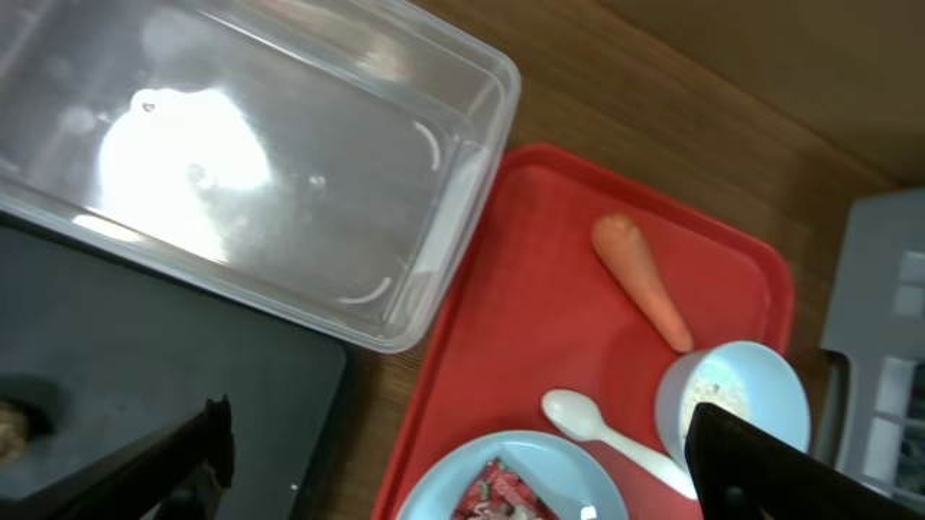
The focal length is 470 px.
Q1. If the gripper sweeps from the far left of the camera view to the far right, does it pass the carrot after or before passing its current position?
A1. After

Q2. To get the carrot closer to the gripper, should someone slide it left or right in the camera image?
A2. Left

